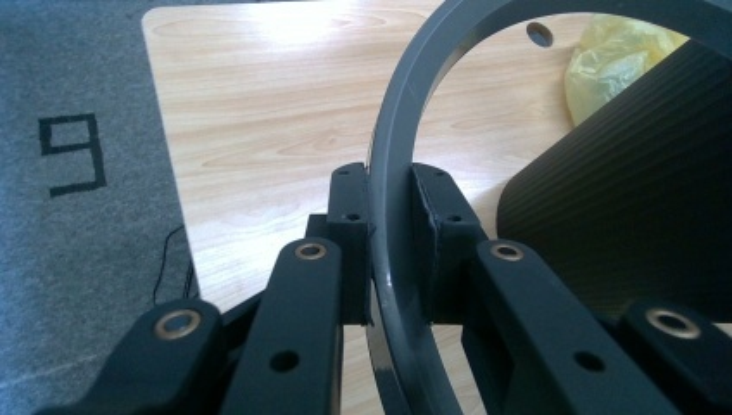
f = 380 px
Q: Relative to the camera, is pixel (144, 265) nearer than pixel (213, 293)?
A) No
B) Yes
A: A
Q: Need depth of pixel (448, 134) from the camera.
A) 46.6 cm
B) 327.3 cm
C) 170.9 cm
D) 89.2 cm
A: A
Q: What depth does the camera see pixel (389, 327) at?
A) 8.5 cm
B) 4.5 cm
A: A
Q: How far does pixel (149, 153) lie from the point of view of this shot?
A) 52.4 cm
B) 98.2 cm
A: B
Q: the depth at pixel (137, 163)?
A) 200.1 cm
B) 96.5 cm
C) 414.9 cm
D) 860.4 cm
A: B
